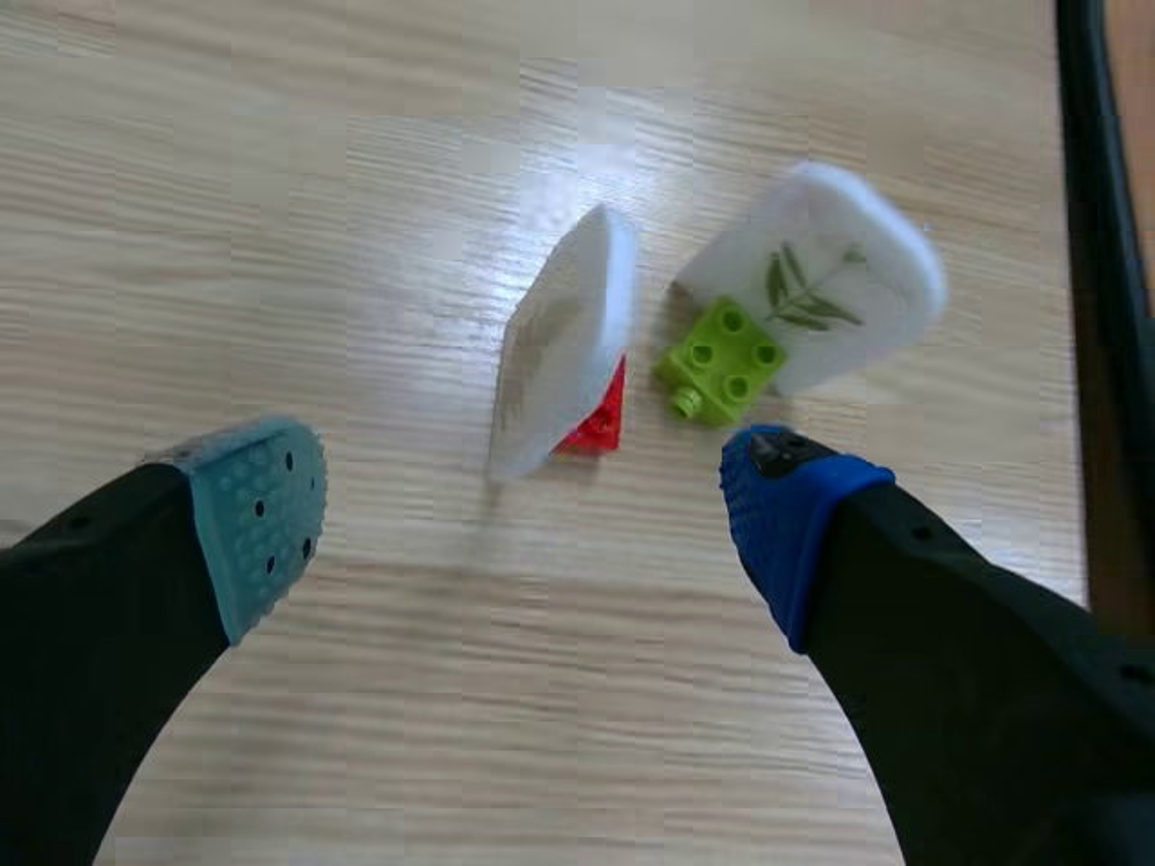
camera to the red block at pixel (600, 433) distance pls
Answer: Its depth is about 23.3 cm.
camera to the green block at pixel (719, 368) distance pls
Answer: Its depth is about 24.4 cm.
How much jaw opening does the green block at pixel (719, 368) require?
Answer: Just about 4.1 cm.
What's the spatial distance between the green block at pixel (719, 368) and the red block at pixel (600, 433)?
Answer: Looks like 4.8 cm.
